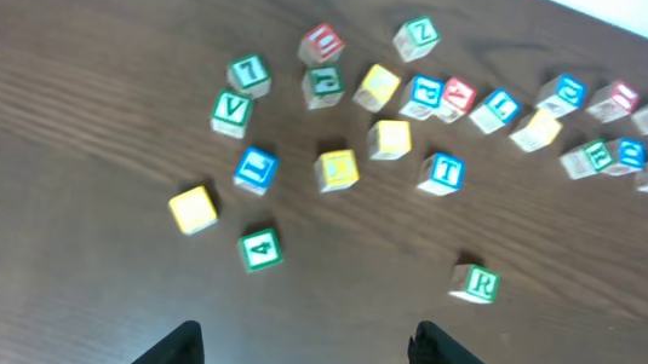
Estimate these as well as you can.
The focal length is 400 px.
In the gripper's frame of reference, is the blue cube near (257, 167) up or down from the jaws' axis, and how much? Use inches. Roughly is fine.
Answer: down 2 in
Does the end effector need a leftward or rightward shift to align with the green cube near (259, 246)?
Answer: left
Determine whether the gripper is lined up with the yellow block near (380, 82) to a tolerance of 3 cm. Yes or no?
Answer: no
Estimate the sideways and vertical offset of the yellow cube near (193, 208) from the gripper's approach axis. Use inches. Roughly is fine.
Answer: left 4 in and down 3 in
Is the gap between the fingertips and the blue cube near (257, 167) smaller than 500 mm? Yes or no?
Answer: yes
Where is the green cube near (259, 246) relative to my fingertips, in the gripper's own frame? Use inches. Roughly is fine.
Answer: left 1 in, down 4 in and forward 8 in
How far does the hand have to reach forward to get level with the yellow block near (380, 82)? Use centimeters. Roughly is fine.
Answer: about 32 cm
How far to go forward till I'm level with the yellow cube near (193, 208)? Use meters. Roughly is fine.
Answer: about 0.22 m
